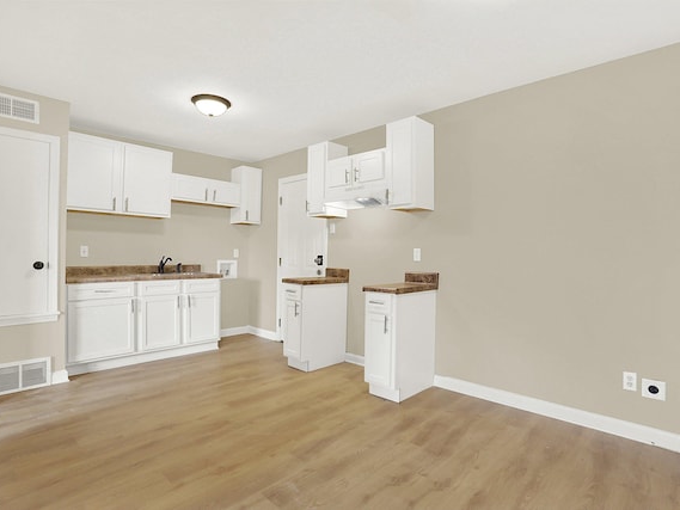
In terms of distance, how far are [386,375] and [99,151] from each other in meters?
3.75

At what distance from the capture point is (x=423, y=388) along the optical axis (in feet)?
11.1

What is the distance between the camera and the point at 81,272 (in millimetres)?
4270

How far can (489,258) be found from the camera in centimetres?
317

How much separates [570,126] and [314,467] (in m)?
2.95

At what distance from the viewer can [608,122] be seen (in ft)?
8.48

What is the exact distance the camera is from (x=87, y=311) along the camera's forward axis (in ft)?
12.5

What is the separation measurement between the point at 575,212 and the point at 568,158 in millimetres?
413

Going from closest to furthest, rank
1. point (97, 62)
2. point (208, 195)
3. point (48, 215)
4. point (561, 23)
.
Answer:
point (561, 23), point (97, 62), point (48, 215), point (208, 195)

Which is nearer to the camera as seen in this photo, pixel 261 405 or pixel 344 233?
pixel 261 405

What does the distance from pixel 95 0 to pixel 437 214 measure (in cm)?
289

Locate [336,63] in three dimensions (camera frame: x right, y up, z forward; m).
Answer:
(-0.02, 1.41, 2.77)

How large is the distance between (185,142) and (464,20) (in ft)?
12.4

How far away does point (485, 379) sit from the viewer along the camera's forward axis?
316 centimetres

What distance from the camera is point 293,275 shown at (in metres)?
5.10

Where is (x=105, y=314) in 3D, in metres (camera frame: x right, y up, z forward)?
(-2.39, -0.61, 3.93)

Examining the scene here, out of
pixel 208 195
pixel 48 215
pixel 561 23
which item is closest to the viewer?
pixel 561 23

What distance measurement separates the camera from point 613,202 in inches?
101

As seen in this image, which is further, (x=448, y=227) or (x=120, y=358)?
(x=120, y=358)

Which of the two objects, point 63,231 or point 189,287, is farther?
point 189,287

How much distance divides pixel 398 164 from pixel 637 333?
2240mm

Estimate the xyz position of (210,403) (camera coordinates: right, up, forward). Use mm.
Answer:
(-1043, -1203, 3083)

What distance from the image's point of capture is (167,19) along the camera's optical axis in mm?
2320
